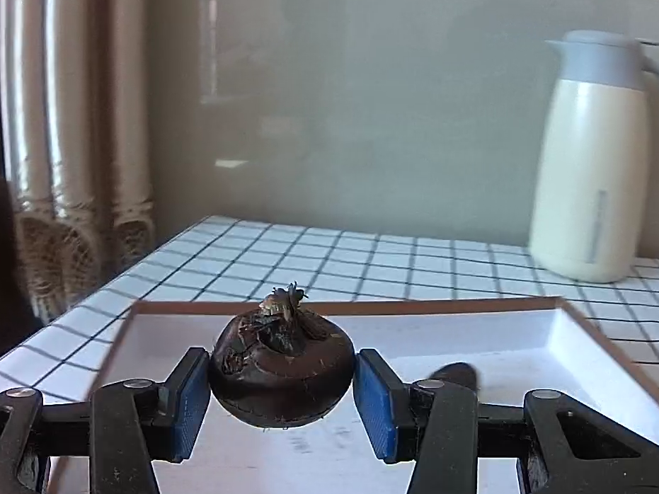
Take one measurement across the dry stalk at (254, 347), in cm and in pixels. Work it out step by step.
True size: about 2.9 cm
Endpoints: (224, 370), (307, 309)
Size in pixels = sqrt((307 - 224)^2 + (370 - 309)^2) = 103 px
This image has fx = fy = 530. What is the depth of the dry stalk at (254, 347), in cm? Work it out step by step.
Distance = focal length * true size / size in pixels = 530 * 2.9 / 103 = 14.9 cm
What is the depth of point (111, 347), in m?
0.316
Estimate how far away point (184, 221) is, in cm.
79.9
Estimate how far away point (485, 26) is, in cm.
60.5
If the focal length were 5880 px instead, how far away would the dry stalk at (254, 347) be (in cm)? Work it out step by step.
Distance = focal length * true size / size in pixels = 5880 * 2.9 / 103 = 165.6 cm
